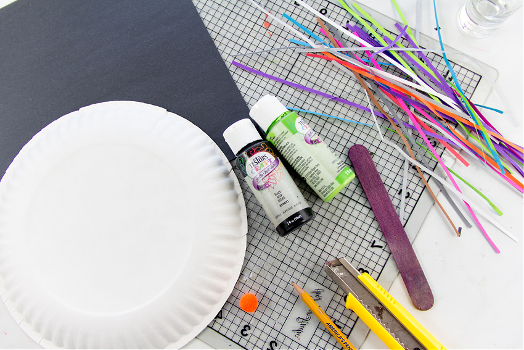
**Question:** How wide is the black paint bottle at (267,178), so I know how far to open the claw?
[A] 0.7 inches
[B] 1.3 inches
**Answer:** [B]

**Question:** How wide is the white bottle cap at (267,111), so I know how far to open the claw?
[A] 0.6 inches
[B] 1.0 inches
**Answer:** [B]

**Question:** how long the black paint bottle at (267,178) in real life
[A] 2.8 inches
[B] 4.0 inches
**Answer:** [B]

